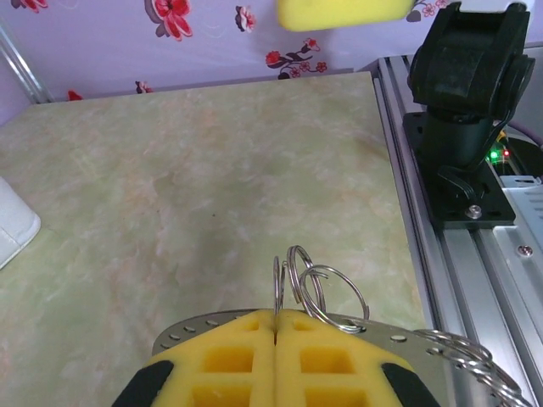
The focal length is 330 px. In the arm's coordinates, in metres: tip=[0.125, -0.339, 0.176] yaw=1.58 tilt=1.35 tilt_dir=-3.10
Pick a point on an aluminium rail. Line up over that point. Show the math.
Aluminium rail: at (475, 280)
Where the gripper would land: below the image
Error right in the image ≈ 0.136 m
Error up in the image ≈ 0.109 m
Image right, in the arm's axes = (cos(yaw), sin(yaw)) = (cos(1.58), sin(1.58)) = (-0.009, 1.000)
Image up, in the arm's axes = (-sin(yaw), cos(yaw)) = (-1.000, -0.009)
Move = error right · image right + error up · image up = 0.136 · (-0.009, 1.000) + 0.109 · (-1.000, -0.009) = (-0.110, 0.135) m
Goal = tip + move = (0.125, -0.339) + (-0.110, 0.135) = (0.015, -0.204) m
Length of the move = √((-0.110)² + 0.135²) = 0.174 m
Lined up before the move (within 0.02 m)? 0.174 ≥ 0.02, so no
